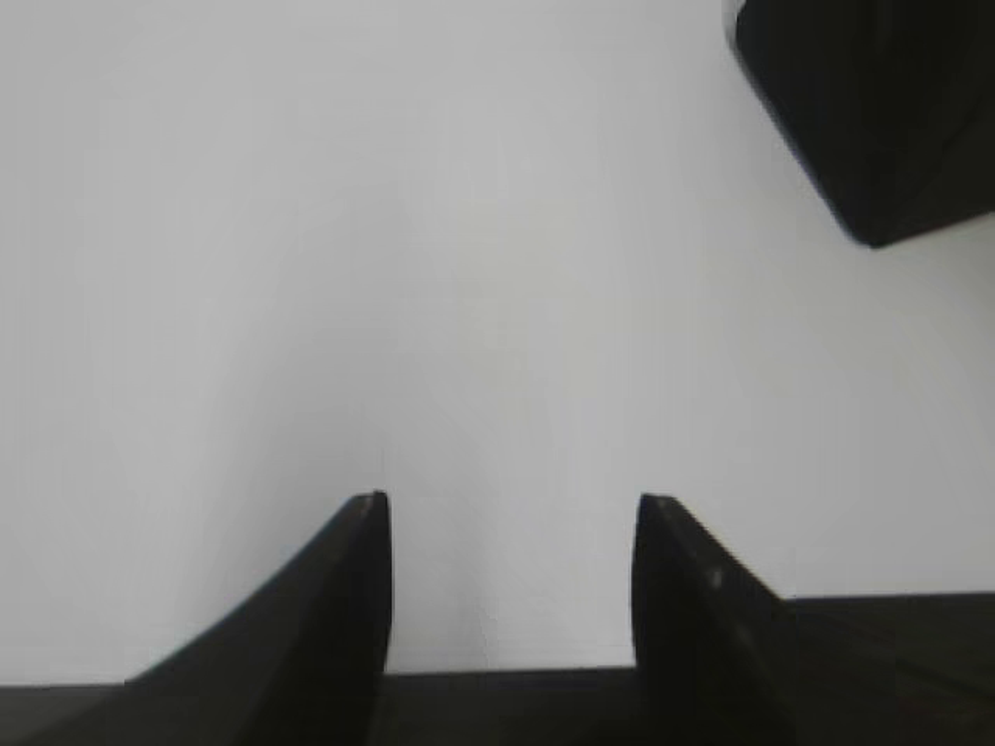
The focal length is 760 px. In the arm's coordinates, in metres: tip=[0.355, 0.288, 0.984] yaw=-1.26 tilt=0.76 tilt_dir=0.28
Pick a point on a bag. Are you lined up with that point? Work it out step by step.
Bag: at (871, 108)
Going straight down, the gripper lands at: (488, 632)
Gap right in the picture: about 0.167 m
Gap up in the picture: about 0.222 m
Picture right, in the arm's axes = (cos(yaw), sin(yaw)) = (cos(-1.26), sin(-1.26)) = (0.306, -0.952)
Picture up, in the arm's axes = (-sin(yaw), cos(yaw)) = (0.952, 0.306)
Move = gap right * picture right + gap up * picture up = 0.167 * (0.306, -0.952) + 0.222 * (0.952, 0.306) = (0.262, -0.091) m
Goal = tip + move = (0.355, 0.288) + (0.262, -0.091) = (0.617, 0.197) m
Length of the move = sqrt(0.262^2 + (-0.091)^2) = 0.277 m
Lined up (within 0.02 m)? 0.277 >= 0.02, so no
